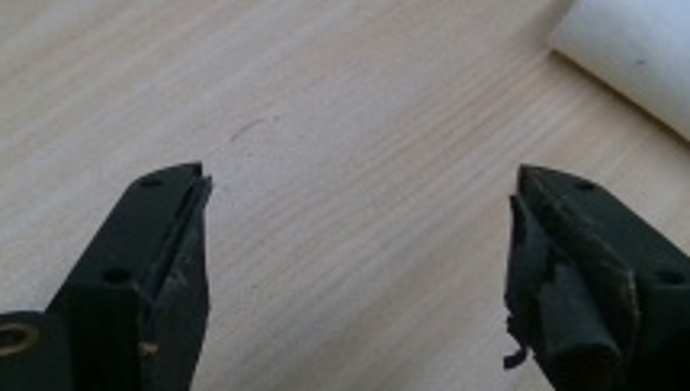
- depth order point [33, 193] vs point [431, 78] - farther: Point [431, 78]
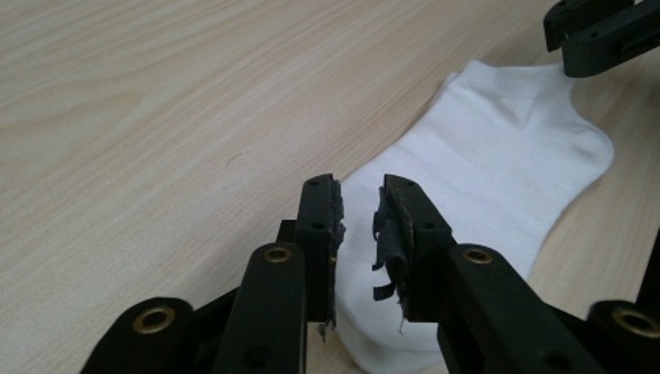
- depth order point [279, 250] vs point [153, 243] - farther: Point [153, 243]
